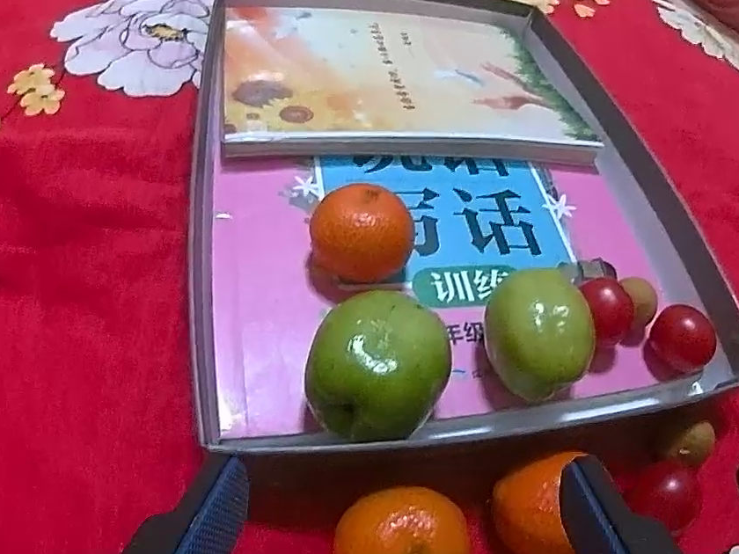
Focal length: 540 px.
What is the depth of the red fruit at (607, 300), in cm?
21.4
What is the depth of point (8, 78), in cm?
21.7
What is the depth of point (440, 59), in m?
0.305
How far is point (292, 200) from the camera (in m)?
0.226
